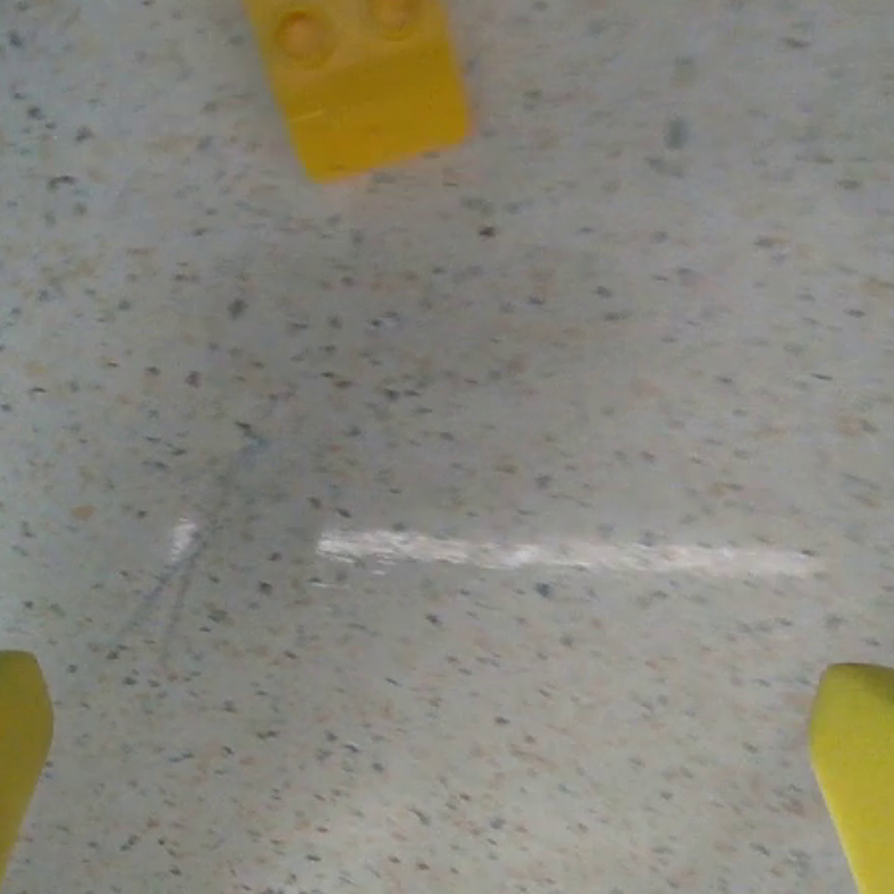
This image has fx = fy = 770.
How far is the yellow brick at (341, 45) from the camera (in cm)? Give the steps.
Real size ~ 3.2 cm
Edges: (265, 69), (447, 14)
Size in the image = sqrt((447 - 265)**2 + (69 - 14)**2) = 190 px
Distance from the camera = focal length * real size / size in the image = 770 * 3.2 / 190 = 13.0 cm
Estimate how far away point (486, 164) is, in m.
0.152
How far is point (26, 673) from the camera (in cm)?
9.0
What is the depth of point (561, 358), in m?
0.166
